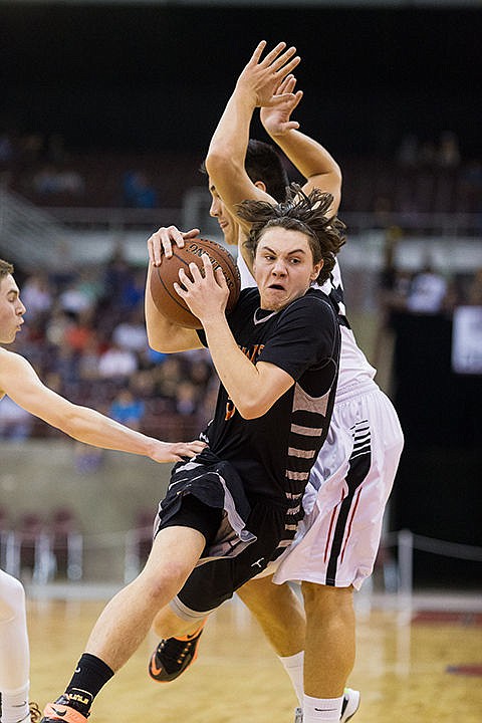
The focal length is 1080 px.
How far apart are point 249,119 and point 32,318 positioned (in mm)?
12515

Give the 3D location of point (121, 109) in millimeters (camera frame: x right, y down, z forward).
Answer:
(-2495, -5230, 22375)

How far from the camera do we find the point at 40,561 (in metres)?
14.2

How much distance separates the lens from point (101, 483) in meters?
15.0

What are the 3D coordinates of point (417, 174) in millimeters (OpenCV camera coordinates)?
(3222, -3423, 19672)

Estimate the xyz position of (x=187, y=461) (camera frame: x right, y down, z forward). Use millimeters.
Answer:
(-205, 381, 4105)

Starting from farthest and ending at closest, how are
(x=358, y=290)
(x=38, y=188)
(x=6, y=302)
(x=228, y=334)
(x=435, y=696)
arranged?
(x=38, y=188) > (x=358, y=290) > (x=435, y=696) > (x=6, y=302) > (x=228, y=334)

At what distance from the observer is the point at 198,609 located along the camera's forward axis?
4.23 m

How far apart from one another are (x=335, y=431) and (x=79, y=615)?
24.1 ft

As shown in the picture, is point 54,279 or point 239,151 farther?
point 54,279

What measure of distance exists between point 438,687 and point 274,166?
3.74 m

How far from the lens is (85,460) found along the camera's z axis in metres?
14.9

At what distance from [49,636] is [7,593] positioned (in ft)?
17.2

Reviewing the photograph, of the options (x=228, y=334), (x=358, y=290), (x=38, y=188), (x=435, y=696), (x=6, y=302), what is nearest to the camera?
(x=228, y=334)

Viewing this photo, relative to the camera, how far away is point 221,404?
414 cm

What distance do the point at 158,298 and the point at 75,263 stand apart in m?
13.8

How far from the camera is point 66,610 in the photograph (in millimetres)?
11555

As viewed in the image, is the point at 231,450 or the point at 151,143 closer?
the point at 231,450

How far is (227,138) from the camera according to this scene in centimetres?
426

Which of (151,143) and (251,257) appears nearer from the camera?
(251,257)

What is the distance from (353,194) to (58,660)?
13204 mm

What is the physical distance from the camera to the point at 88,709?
344cm

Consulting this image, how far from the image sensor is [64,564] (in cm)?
1466
